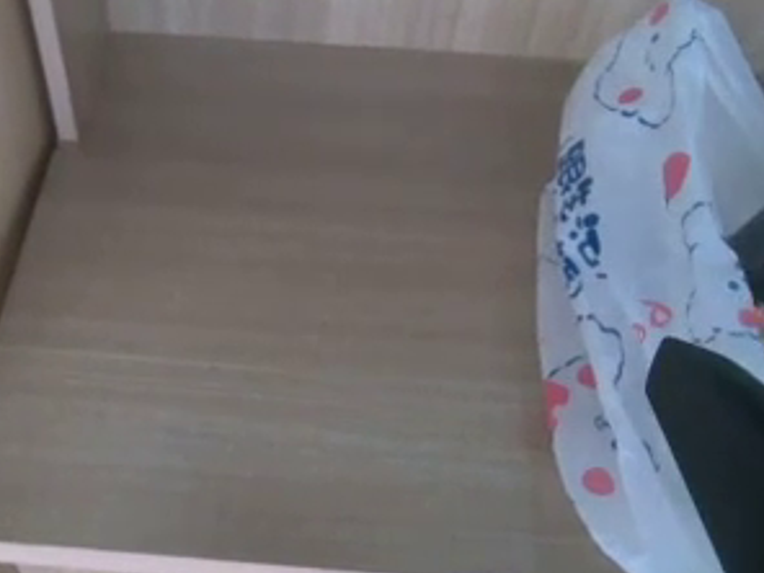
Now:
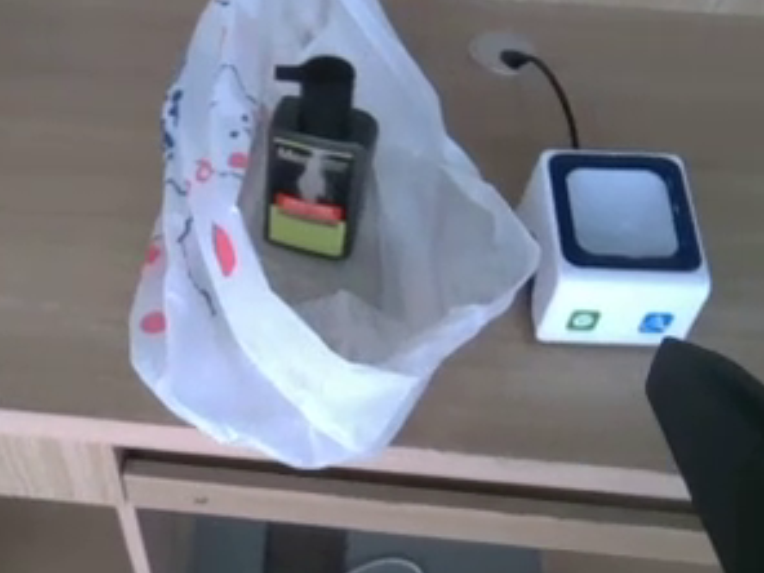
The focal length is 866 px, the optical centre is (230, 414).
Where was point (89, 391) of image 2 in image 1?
[504, 553]
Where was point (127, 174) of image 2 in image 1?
[462, 285]
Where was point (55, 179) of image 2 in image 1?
[385, 291]
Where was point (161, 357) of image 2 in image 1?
[628, 528]
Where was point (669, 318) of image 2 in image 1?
out of view
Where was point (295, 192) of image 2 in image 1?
hidden
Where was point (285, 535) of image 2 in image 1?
out of view
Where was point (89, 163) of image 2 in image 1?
[416, 272]
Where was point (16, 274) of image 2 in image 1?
[379, 409]
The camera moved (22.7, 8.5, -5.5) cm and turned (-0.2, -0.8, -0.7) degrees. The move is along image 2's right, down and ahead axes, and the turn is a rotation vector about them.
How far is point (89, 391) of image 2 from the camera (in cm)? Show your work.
Match in image 1: (504, 553)
Lens distortion: small
With the camera's turn undone = (504, 553) rotated by (0.2, 0.8, 0.7) degrees = (515, 554)
Parallax in x = 515 − 89 = 426 px
Pixels from centre = 515 − 230 = 285 px
Depth = (focal length × move right − pixels from centre × move ahead) ÷ parallax = (866 × 22.7 − 285 × (-5.5)) ÷ 426 = (19658.2 − (-1567.5)) ÷ 426 = 21225.7 ÷ 426 = 49.8 cm
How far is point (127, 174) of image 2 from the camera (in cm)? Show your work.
Match in image 1: (462, 285)
Lens distortion: small
With the camera's turn undone = (462, 285) rotated by (0.2, 0.8, 0.7) degrees = (477, 284)
Parallax in x = 477 − 127 = 350 px
Pixels from centre = 477 − 230 = 247 px
Depth = (focal length × move right − pixels from centre × move ahead) ÷ parallax = (866 × 22.7 − 247 × (-5.5)) ÷ 350 = (19658.2 − (-1358.5)) ÷ 350 = 21016.7 ÷ 350 = 60.0 cm
